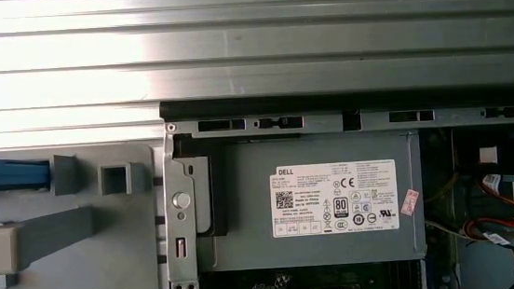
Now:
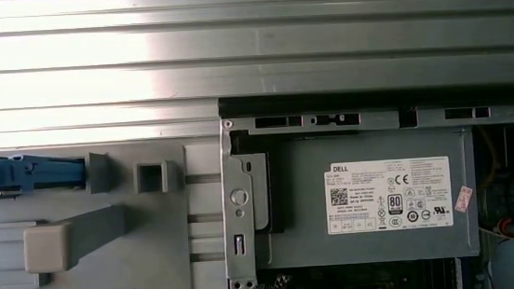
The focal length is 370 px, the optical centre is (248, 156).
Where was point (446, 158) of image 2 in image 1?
[392, 161]
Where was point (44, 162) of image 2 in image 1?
[0, 165]
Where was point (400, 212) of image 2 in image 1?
[346, 215]
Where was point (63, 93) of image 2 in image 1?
[32, 95]
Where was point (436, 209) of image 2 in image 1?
[382, 212]
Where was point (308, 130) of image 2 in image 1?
[251, 133]
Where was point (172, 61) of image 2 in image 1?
[144, 63]
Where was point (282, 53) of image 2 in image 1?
[251, 55]
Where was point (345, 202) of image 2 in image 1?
[291, 205]
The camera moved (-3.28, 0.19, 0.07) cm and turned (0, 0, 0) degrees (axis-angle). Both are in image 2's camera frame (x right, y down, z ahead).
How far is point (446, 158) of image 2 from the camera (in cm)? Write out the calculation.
Same point in image 1: (392, 161)
Lens distortion: small
With the camera's turn undone = (392, 161) rotated by (0, 0, 0) degrees = (392, 161)
Shift in x = 392 - 446 = -54 px
Pixels from centre = 392 - 248 = 144 px
Depth = (focal length · move right - pixels from centre · move ahead) / shift = (370 · (-3.28) - 144 · 0.07) / (-54) = (-1213.6 - 10.08) / (-54) = -1223.68 / (-54) = 22.7 cm
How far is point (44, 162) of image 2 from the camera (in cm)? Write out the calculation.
Same point in image 1: (0, 165)
Lens distortion: small
With the camera's turn undone = (0, 165) rotated by (0, 0, 0) degrees = (0, 165)
Shift in x = 0 - 44 = -44 px
Pixels from centre = 0 - 248 = -248 px
Depth = (focal length · move right - pixels from centre · move ahead) / shift = (370 · (-3.28) - (-248) · 0.07) / (-44) = (-1213.6 - (-17.36)) / (-44) = -1196.24 / (-44) = 27.2 cm
